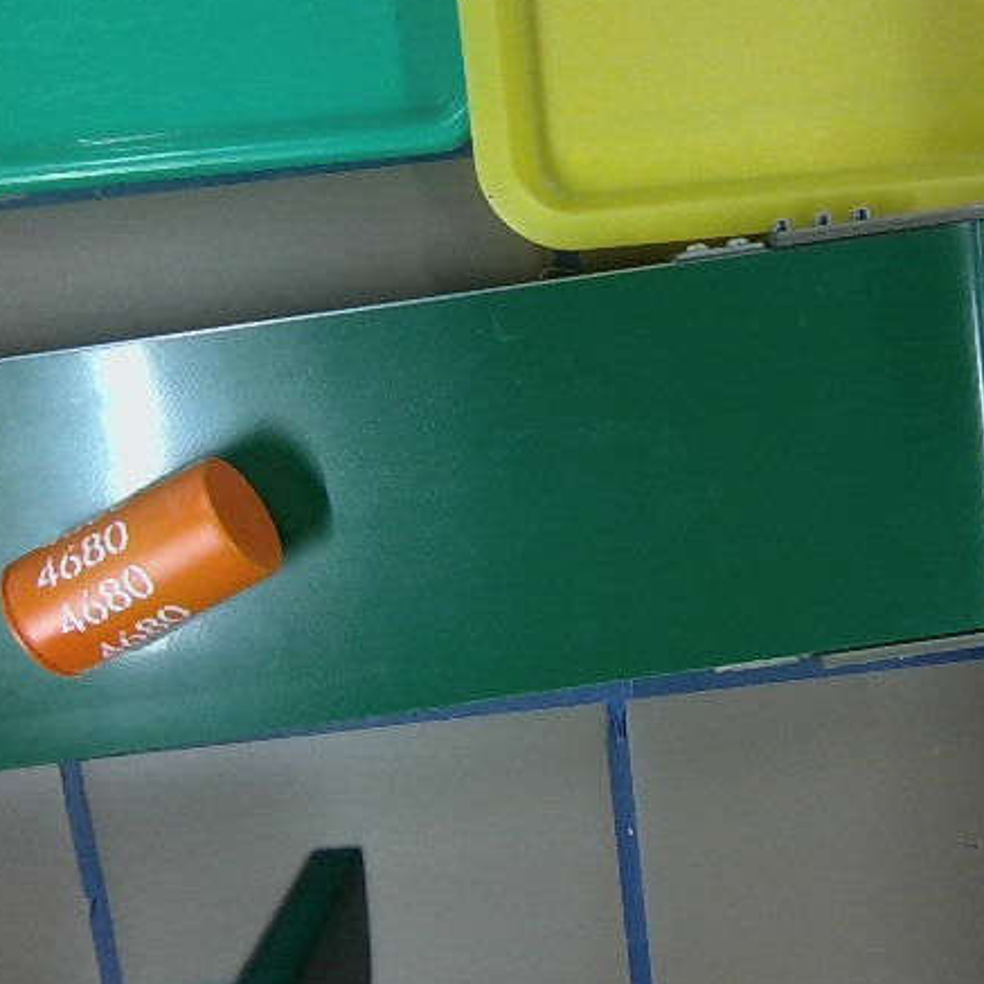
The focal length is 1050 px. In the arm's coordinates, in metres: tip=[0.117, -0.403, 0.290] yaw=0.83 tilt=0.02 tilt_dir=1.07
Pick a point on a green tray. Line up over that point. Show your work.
Green tray: pixel (39, 70)
Spot straight below the gripper: (622, 579)
Gap right in the picture ≈ -0.227 m
Gap up in the picture ≈ 0.201 m
Picture right, in the arm's axes = (cos(yaw), sin(yaw)) = (cos(0.83), sin(0.83)) = (0.675, 0.738)
Picture up, in the arm's axes = (-sin(yaw), cos(yaw)) = (-0.738, 0.675)
Move = gap right * picture right + gap up * picture up = -0.227 * (0.675, 0.738) + 0.201 * (-0.738, 0.675) = (-0.302, -0.032) m
New position = tip + move = (0.117, -0.403) + (-0.302, -0.032) = (-0.185, -0.435) m
Distance to move = sqrt((-0.302)^2 + (-0.032)^2) = 0.304 m
Lined up already (within 0.02 m)? 0.304 >= 0.02, so no
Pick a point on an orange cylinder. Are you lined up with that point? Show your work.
Orange cylinder: pixel (194, 539)
Spot straight below the gripper: (622, 579)
Gap right in the picture ≈ -0.146 m
Gap up in the picture ≈ 0.024 m
Picture right, in the arm's axes = (cos(yaw), sin(yaw)) = (cos(0.83), sin(0.83)) = (0.675, 0.738)
Picture up, in the arm's axes = (-sin(yaw), cos(yaw)) = (-0.738, 0.675)
Move = gap right * picture right + gap up * picture up = -0.146 * (0.675, 0.738) + 0.024 * (-0.738, 0.675) = (-0.116, -0.092) m
New position = tip + move = (0.117, -0.403) + (-0.116, -0.092) = (0.001, -0.495) m
Distance to move = sqrt((-0.116)^2 + (-0.092)^2) = 0.148 m
Lined up (within 0.02 m)? 0.148 >= 0.02, so no
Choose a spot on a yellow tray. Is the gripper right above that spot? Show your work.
Yellow tray: pixel (665, 93)
Spot straight below the gripper: (622, 579)
Gap right in the picture ≈ 0.023 m
Gap up in the picture ≈ 0.189 m
Picture right, in the arm's axes = (cos(yaw), sin(yaw)) = (cos(0.83), sin(0.83)) = (0.675, 0.738)
Picture up, in the arm's axes = (-sin(yaw), cos(yaw)) = (-0.738, 0.675)
Move = gap right * picture right + gap up * picture up = 0.023 * (0.675, 0.738) + 0.189 * (-0.738, 0.675) = (-0.124, 0.145) m
New position = tip + move = (0.117, -0.403) + (-0.124, 0.145) = (-0.007, -0.258) m
Distance to move = sqrt((-0.124)^2 + 0.145^2) = 0.191 m
Lined up (within 0.02 m)? 0.191 >= 0.02, so no
